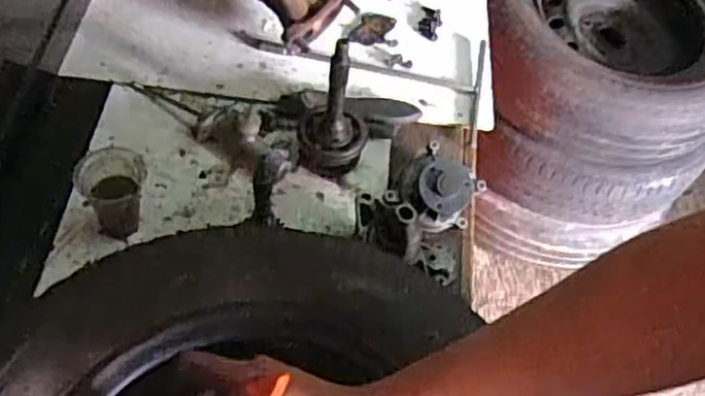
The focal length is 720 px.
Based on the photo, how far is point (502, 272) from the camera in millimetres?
1586

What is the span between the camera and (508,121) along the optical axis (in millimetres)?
1321

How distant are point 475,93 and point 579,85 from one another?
323 millimetres

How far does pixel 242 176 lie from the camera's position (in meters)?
0.856

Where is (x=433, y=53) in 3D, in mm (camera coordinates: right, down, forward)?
(113, -202, 1009)

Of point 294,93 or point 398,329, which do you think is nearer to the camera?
point 398,329

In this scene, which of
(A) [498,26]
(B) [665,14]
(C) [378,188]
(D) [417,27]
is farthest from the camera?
(B) [665,14]

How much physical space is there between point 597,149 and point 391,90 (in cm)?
48.4

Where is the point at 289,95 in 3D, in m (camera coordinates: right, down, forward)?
(-0.081, -0.132, 0.929)

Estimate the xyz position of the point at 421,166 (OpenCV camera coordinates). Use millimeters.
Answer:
(79, -36, 835)

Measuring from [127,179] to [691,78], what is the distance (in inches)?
39.57

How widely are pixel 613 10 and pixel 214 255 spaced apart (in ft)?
3.499

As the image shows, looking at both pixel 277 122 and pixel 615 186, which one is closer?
pixel 277 122

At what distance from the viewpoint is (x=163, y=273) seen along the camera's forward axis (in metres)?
0.634

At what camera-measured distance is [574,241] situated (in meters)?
1.490

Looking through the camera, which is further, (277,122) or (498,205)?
(498,205)

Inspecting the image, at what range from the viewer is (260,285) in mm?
634

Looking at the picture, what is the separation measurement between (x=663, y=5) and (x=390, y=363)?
3.655ft

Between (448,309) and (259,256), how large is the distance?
176mm

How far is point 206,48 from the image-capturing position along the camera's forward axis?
964 millimetres

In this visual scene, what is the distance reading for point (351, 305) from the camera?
0.636m

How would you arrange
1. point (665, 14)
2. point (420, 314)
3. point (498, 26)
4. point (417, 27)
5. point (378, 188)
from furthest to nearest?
point (665, 14) > point (498, 26) > point (417, 27) > point (378, 188) > point (420, 314)

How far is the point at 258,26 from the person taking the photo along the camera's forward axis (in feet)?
3.344
